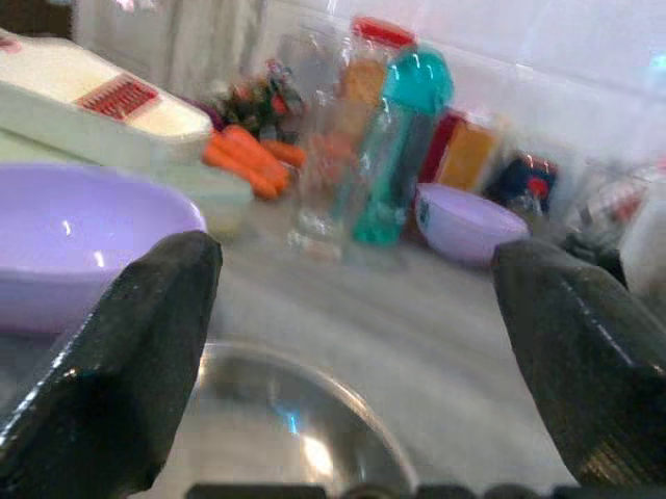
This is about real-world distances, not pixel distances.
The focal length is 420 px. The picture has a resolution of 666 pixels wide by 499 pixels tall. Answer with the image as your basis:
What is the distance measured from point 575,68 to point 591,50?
27mm

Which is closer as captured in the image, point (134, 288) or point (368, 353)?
point (134, 288)

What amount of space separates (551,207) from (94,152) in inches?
22.16

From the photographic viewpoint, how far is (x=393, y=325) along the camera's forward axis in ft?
1.127

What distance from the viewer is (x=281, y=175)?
0.553 meters

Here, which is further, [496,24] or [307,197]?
[496,24]

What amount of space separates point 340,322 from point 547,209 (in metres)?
0.402

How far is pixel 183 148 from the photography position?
0.414 m

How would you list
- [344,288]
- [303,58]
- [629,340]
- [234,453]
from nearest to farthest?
[629,340], [234,453], [344,288], [303,58]

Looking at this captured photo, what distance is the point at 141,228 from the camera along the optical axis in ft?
0.974

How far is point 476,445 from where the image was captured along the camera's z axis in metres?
0.246

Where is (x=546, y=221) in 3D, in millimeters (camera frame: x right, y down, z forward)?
(295, -29, 591)

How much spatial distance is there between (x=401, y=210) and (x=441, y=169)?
6.31 inches

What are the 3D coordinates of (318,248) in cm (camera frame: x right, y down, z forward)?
(-1.6, 0.6, 41.9)

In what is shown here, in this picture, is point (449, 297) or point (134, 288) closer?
point (134, 288)

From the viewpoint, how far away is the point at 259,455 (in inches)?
7.53

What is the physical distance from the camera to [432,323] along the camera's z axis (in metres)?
0.365

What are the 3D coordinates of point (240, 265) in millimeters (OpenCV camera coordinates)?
(-80, 20, 360)

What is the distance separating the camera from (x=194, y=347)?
80 mm

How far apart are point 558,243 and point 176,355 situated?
0.605 meters

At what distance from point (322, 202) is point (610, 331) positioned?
35.0 cm

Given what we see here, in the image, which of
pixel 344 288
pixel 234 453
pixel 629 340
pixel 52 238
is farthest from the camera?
pixel 344 288

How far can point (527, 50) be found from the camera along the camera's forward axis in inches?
25.12
